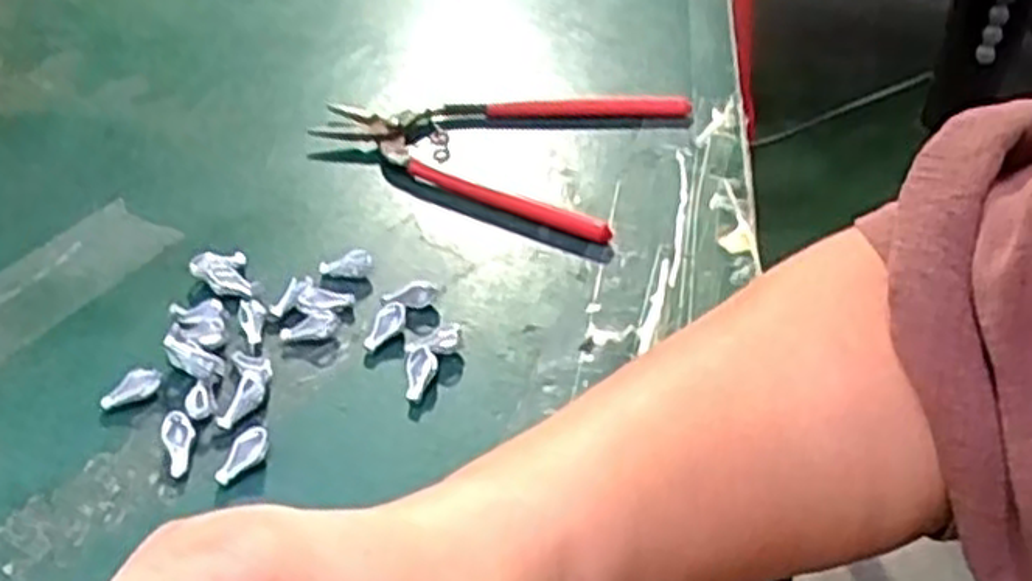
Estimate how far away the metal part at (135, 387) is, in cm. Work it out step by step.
Edges: (99, 400), (162, 382)
True span parallel to the image plane ≈ 2.3 cm
Apparent span = √((162 - 99)² + (400 - 382)²) = 66 px
Focal length ≈ 1030 px
Depth = focal length × true span / apparent span = 1030 × 2.3 / 66 = 35.9 cm
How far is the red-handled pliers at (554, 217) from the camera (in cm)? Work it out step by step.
Edges: (331, 111), (692, 111)
True span parallel to the image plane ≈ 16.8 cm
Apparent span = 692 - 331 = 361 px
Depth = focal length × true span / apparent span = 1030 × 16.8 / 361 = 47.9 cm
